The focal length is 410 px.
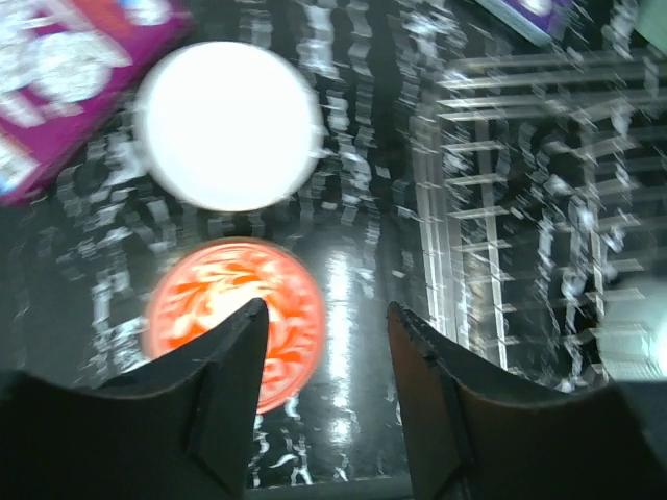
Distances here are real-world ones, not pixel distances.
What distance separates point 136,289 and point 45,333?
0.08 m

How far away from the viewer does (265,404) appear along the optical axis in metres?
0.27

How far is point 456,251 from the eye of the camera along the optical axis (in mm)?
391

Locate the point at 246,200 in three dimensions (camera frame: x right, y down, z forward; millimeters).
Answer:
(-61, -37, 279)

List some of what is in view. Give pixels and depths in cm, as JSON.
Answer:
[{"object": "floral bowl", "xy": [210, 314], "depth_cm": 30.2}, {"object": "purple packet", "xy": [63, 84], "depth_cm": 30.1}, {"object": "white bowl", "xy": [230, 125], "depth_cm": 27.7}]

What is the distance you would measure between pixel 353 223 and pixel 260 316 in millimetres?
250

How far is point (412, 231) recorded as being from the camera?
1.252ft

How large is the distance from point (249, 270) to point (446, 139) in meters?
0.22

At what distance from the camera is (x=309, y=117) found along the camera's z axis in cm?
28.9

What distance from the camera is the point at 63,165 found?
0.32 m

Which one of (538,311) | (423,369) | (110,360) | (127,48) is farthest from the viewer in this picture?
(538,311)

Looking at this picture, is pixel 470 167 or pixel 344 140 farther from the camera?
pixel 470 167

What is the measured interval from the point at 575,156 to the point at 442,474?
0.42m

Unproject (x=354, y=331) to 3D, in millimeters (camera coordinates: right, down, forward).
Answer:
(18, 72, 375)

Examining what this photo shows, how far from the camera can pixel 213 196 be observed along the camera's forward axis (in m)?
0.28

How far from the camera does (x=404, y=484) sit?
39.2 cm

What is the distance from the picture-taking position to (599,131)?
1.361ft

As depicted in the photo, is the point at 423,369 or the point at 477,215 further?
the point at 477,215
